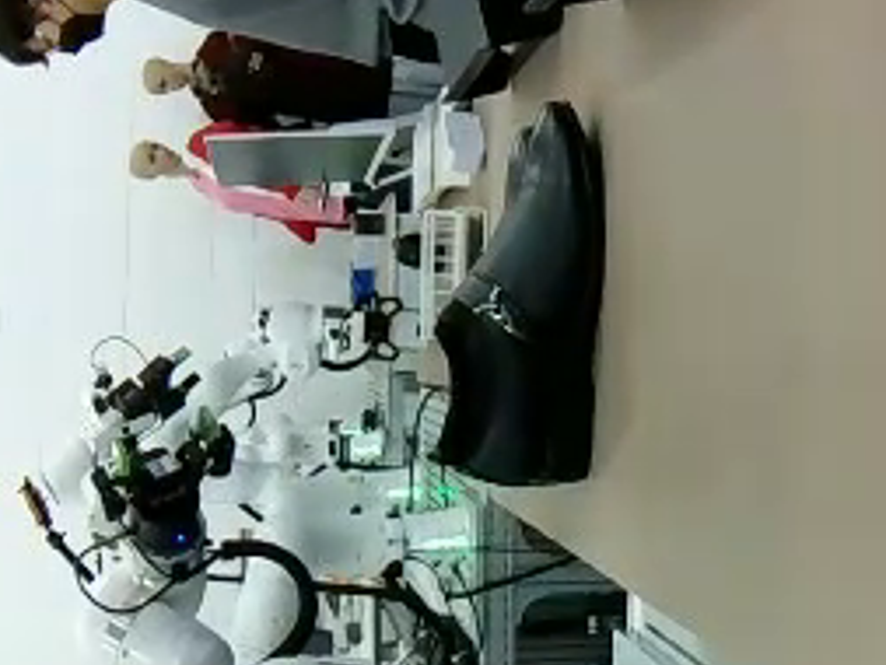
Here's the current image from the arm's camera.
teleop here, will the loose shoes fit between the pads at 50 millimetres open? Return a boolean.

false

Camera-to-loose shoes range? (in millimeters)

859 millimetres

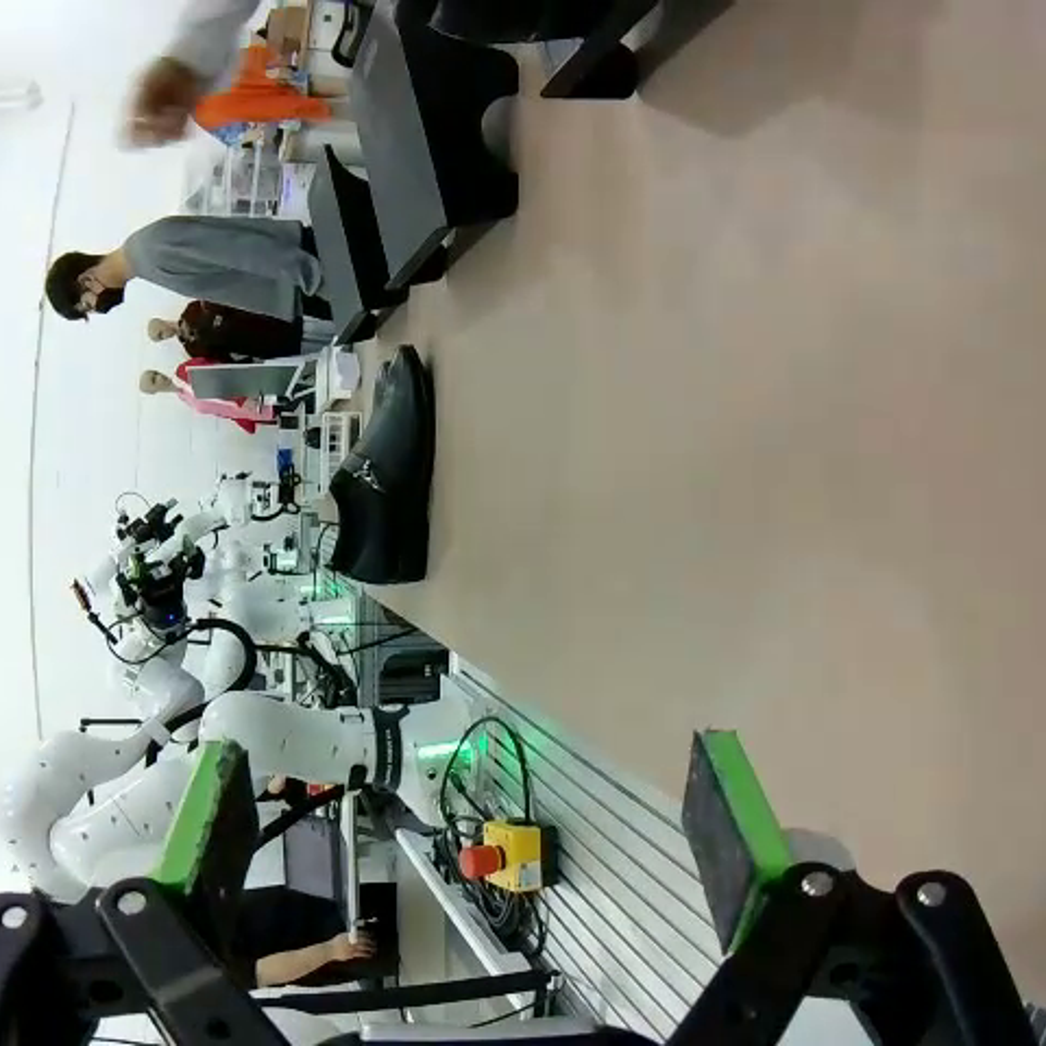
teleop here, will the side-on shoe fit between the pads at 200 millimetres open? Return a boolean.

true

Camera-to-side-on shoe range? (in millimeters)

858 millimetres

